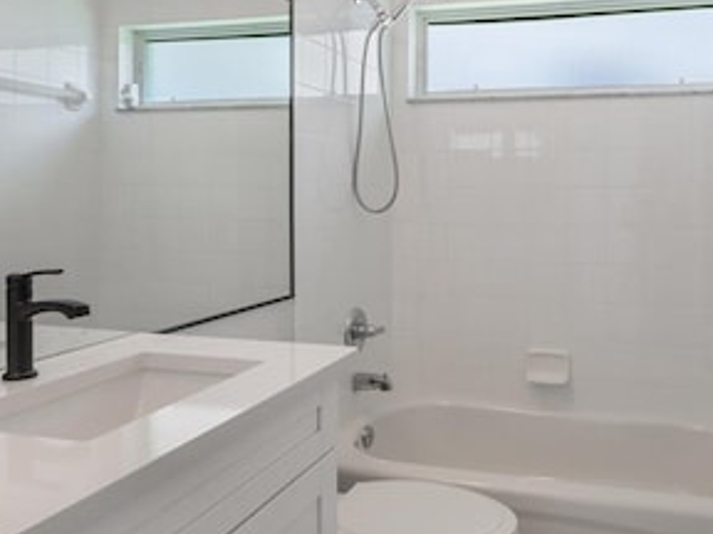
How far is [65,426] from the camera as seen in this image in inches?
45.7

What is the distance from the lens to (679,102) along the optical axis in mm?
2157

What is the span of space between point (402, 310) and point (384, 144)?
28.3 inches

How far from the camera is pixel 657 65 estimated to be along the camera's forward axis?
87.6 inches

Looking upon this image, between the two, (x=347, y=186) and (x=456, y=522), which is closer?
(x=456, y=522)

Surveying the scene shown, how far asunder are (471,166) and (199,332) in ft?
4.45

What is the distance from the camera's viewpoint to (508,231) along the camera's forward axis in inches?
98.1

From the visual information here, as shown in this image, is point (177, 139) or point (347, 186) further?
point (347, 186)

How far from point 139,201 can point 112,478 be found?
928 millimetres

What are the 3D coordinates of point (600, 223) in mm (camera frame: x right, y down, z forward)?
(990, -176, 2329)

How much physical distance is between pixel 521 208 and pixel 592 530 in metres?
1.21

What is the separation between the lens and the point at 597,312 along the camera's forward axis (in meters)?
2.37

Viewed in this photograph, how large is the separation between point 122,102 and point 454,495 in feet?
4.24

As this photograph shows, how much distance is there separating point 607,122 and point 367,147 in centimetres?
96

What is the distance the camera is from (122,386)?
1.27 m

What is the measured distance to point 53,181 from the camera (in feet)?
4.38

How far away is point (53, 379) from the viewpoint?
3.80 ft

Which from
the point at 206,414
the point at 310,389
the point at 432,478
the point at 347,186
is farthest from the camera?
the point at 347,186

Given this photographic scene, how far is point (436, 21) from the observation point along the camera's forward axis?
2.58m

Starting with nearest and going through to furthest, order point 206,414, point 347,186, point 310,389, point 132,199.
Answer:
point 206,414 → point 310,389 → point 132,199 → point 347,186

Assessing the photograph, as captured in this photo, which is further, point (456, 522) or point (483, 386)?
point (483, 386)

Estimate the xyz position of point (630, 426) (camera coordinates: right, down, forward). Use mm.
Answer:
(1078, 618, 2300)

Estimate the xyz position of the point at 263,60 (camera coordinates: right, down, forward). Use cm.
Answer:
(-24, -60, 181)
